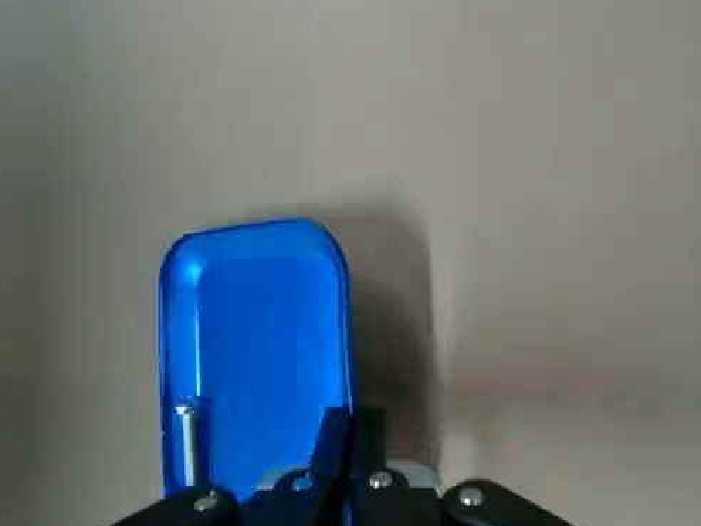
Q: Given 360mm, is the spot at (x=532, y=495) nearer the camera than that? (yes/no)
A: yes
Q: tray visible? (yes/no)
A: yes
